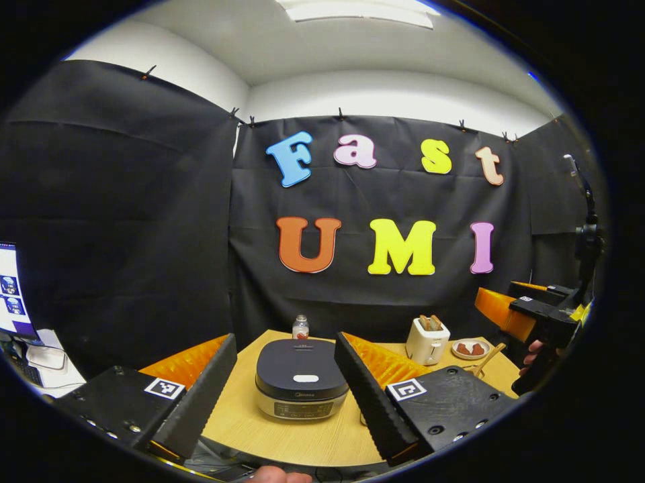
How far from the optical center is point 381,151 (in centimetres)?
99.7

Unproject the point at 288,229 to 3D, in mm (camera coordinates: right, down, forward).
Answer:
(-161, -68, 1015)

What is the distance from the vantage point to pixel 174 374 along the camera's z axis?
0.068 meters

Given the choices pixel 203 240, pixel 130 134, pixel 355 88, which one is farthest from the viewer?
pixel 355 88

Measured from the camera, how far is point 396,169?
0.985 meters

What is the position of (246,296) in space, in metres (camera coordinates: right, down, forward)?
(-0.377, 0.317, 1.005)

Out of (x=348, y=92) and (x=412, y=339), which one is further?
(x=348, y=92)

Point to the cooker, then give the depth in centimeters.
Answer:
(302,388), 29.7 centimeters

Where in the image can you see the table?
(242,429)

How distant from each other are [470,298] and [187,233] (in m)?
1.379

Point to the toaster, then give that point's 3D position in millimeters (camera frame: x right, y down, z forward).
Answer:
[427, 339], at (357, 357, 571)

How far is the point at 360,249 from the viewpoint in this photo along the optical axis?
0.977 metres

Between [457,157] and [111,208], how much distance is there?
162.0 cm

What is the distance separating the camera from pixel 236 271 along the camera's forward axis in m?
1.013

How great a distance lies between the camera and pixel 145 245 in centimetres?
61.3

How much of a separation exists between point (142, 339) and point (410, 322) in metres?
1.203

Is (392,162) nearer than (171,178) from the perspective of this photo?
No

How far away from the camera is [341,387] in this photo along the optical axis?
309 mm

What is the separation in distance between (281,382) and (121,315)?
2.325 feet

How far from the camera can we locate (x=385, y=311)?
2.984 feet
